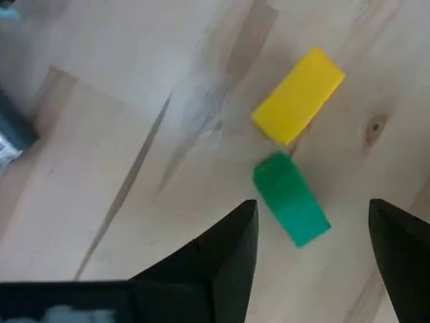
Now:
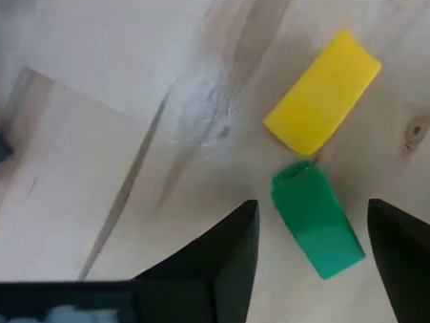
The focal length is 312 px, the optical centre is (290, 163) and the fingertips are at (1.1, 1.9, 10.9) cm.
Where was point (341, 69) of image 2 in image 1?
[313, 78]
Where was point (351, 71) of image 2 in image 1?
[320, 80]
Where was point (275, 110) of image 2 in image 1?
[260, 107]
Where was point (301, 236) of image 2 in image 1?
[279, 212]
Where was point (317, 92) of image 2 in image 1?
[293, 95]
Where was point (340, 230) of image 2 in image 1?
[311, 205]
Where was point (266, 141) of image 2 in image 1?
[252, 132]
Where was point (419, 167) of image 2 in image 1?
[377, 159]
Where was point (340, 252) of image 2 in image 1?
[311, 224]
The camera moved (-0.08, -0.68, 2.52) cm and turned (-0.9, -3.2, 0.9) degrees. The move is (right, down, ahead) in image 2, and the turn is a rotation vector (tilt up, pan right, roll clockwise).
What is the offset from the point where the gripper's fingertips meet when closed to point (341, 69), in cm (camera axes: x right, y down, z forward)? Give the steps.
In image 1: (313, 78)
Lens distortion: small, but there's too little parallax to triangulate reliably
Estimated depth ≈ 9.3 cm
Right of the camera = (x - centre x) · depth / focal length = (341 - 290) · 9.3 / 312 = 1.5 cm
Down from the camera = (y - centre y) · depth / focal length = (69 - 163) · 9.3 / 312 = -2.8 cm
From the fingertips = (right, down, depth) - fingertips = (1.5, -2.8, 9.3) - (1.1, 1.9, 10.9) = (0.4, -4.7, -1.6) cm
Between the fingers? no
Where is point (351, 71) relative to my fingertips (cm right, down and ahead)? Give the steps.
In image 1: (320, 80)
Lens distortion: small
With the camera's turn undone = (320, 80) rotated by (0.9, 3.2, -0.9) degrees = (337, 74)
Shift in x = 337 - 351 = -14 px
Pixels from centre = 337 - 290 = 47 px
Depth = (focal length · move right - pixels from centre · move ahead) / shift = (312 · (-0.08) - 47 · 2.52) / (-14) = (-24.96 - 118.44) / (-14) = -143.4 / (-14) = 10.2 cm
Right of the camera = (x - centre x) · depth / focal length = (351 - 290) · 10.2 / 312 = 2.0 cm
Down from the camera = (y - centre y) · depth / focal length = (71 - 163) · 10.2 / 312 = -3.0 cm
From the fingertips = (right, down, depth) - fingertips = (2.0, -3.0, 10.2) - (1.1, 1.9, 10.9) = (0.9, -4.9, -0.7) cm
Between the fingers? no
